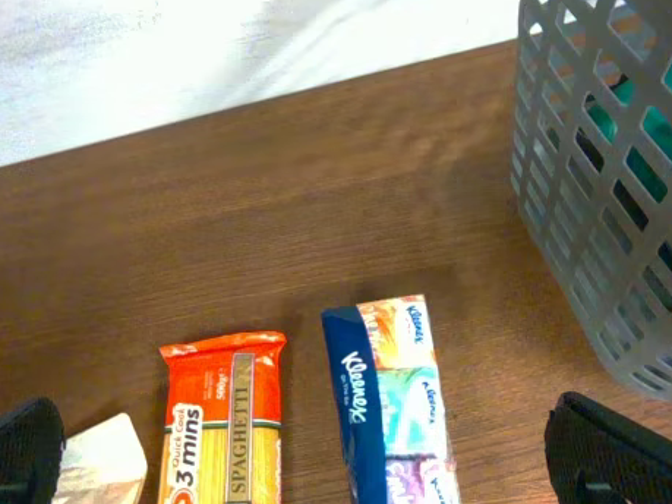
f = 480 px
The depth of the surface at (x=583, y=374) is 34.2 cm.
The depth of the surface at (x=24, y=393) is 40.5 cm.
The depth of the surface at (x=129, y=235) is 47.6 cm.
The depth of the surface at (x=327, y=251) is 42.8 cm.
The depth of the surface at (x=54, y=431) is 9.5 cm.
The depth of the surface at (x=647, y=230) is 21.1 cm.
